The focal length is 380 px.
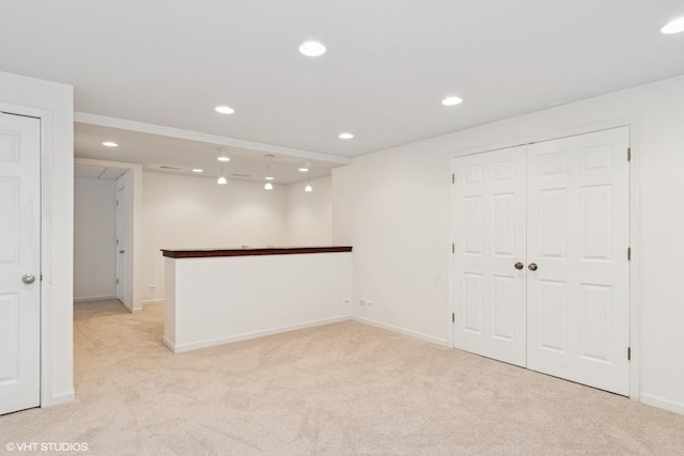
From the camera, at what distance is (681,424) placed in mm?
2627

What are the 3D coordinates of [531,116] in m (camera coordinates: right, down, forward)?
(1.81, -1.06, 3.65)

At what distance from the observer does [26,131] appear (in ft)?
9.23

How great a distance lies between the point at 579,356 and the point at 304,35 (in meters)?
3.38

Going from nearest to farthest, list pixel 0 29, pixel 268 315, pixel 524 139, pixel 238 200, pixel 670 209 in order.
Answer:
pixel 0 29 → pixel 670 209 → pixel 524 139 → pixel 268 315 → pixel 238 200

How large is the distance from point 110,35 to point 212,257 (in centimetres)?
267

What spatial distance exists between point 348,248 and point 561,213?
118 inches

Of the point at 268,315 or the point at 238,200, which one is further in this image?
the point at 238,200

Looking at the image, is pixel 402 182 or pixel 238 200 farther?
pixel 238 200

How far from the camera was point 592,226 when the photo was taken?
10.7ft

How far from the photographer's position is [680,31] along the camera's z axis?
7.18 feet

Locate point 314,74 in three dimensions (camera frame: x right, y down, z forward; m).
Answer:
(-0.20, -1.11, 2.77)

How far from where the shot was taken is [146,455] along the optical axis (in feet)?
7.33

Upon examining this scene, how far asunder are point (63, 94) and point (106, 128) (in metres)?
0.87

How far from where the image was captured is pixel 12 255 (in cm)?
279

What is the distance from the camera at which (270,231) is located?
8773mm

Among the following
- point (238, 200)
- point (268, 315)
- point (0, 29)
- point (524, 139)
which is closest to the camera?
point (0, 29)

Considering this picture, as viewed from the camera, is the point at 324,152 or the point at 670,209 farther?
the point at 324,152

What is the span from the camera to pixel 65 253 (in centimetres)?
299

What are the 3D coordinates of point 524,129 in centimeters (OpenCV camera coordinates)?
(176, -95, 371)

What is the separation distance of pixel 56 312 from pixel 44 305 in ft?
0.31

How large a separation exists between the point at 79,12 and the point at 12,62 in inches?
40.5

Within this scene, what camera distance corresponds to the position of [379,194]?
5.32 meters
